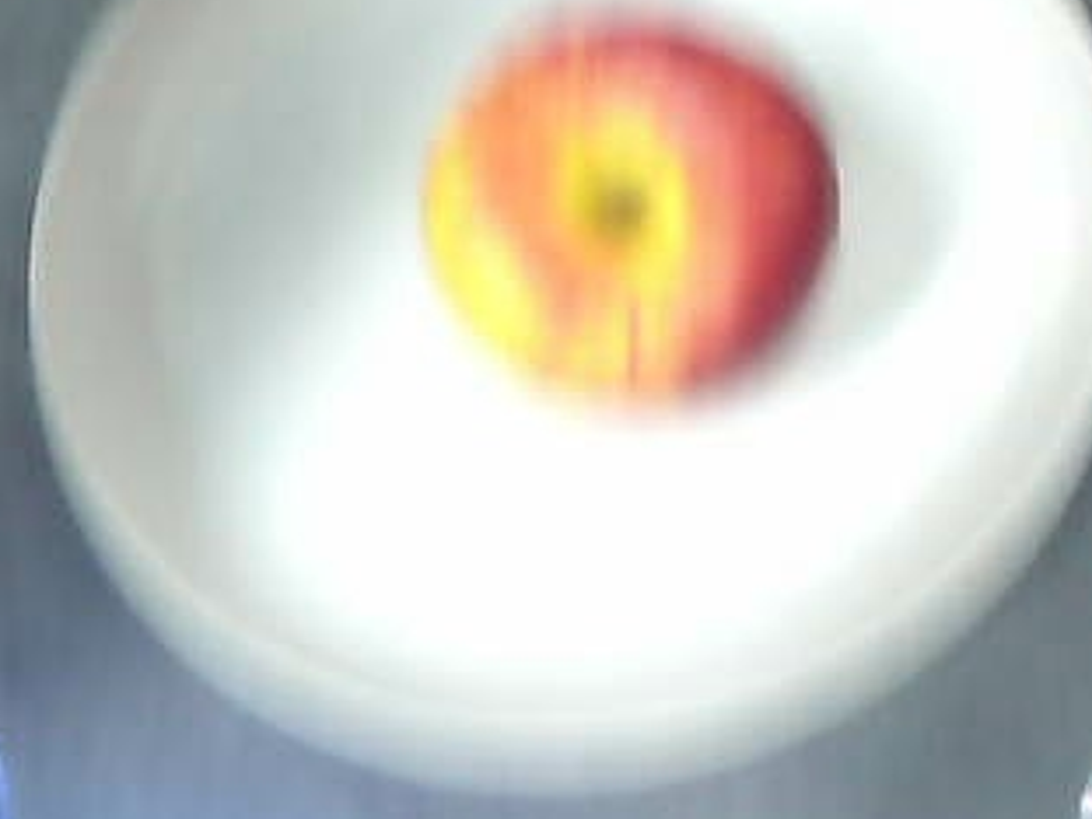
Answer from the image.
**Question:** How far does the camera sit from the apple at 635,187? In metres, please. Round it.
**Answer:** Maybe 0.24 metres.

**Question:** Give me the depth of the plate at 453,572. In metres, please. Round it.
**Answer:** Approximately 0.30 metres.

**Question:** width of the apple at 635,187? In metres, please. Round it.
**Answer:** 0.06 metres wide.

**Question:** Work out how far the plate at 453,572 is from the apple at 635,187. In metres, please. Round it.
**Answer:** Straight line: 0.09 metres.

